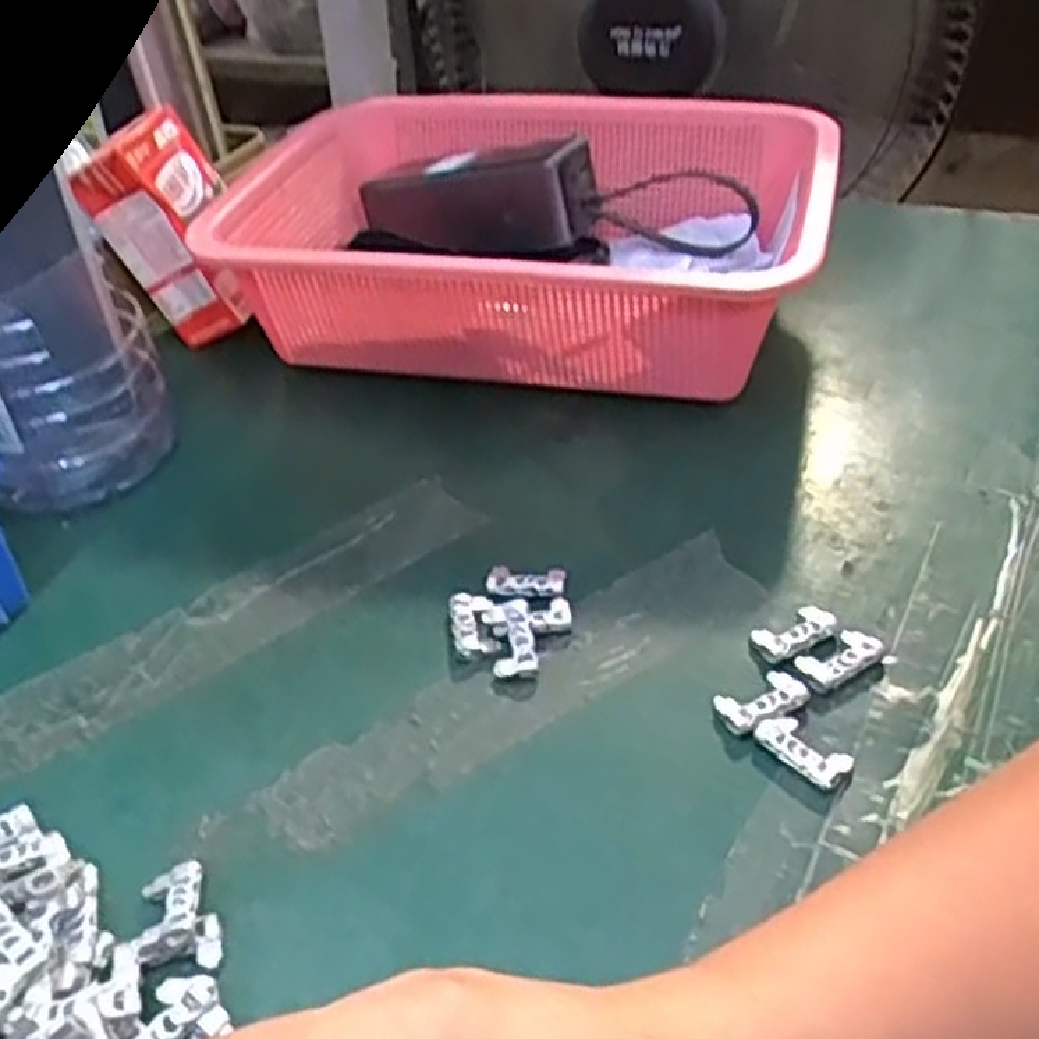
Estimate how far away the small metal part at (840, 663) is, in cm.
38.4
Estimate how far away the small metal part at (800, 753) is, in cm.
35.5
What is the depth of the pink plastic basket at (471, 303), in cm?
58.0
